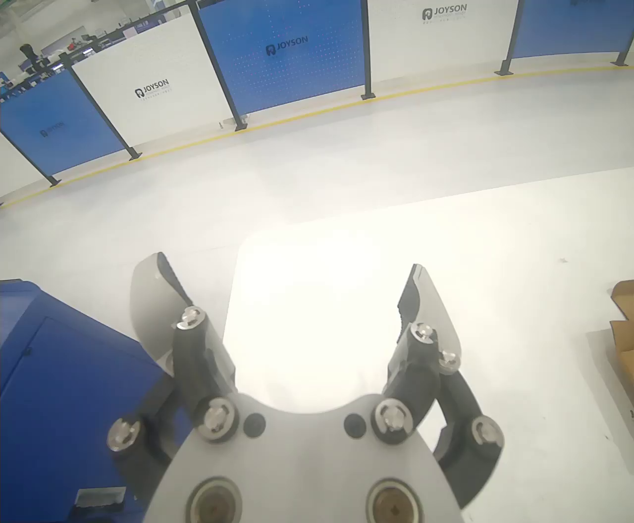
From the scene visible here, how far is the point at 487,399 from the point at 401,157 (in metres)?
1.841

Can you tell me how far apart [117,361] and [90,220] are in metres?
2.660

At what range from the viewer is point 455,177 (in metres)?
1.497

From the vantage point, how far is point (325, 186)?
5.704ft

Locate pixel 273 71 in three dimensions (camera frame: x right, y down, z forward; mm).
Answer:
(-364, -2004, 2414)

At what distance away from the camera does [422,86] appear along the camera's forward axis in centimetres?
248.1

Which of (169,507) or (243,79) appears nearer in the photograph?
(169,507)

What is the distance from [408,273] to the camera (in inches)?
14.56

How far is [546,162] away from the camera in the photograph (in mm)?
1399

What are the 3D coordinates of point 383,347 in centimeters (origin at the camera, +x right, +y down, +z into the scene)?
(9.9, 11.3, 30.9)

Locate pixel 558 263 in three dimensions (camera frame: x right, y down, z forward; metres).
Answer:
(0.368, 0.003, 0.324)

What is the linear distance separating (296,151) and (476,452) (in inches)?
93.30

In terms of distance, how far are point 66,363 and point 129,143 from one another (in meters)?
3.586

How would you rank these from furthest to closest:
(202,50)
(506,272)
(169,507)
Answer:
(202,50), (506,272), (169,507)

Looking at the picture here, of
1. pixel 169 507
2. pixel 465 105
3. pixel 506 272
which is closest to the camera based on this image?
pixel 169 507

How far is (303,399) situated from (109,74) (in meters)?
3.649

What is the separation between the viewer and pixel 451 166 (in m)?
1.569

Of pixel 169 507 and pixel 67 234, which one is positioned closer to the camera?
pixel 169 507

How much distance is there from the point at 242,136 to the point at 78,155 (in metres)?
2.364

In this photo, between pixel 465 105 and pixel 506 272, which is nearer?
pixel 506 272

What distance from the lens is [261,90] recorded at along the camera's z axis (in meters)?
2.560

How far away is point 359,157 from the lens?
6.154 feet

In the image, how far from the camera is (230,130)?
2.898 m
